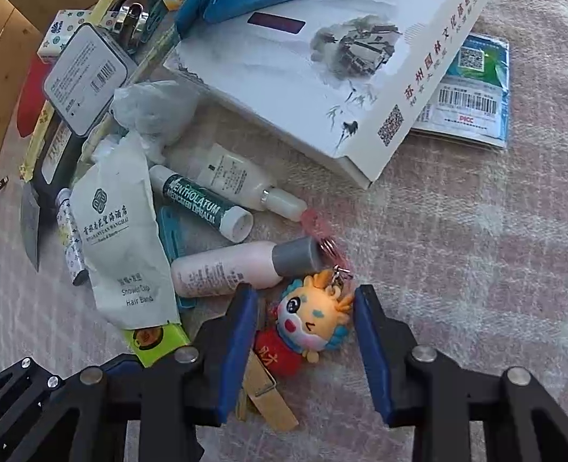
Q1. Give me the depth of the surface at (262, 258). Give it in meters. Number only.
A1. 0.13

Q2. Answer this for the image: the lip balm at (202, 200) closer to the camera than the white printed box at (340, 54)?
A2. nope

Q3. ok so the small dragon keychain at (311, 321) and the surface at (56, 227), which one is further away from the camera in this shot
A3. surface at (56, 227)

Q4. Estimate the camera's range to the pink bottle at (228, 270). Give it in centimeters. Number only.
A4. 13

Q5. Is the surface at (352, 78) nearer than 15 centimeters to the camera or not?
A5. yep

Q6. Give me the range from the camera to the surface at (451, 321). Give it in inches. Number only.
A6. 4

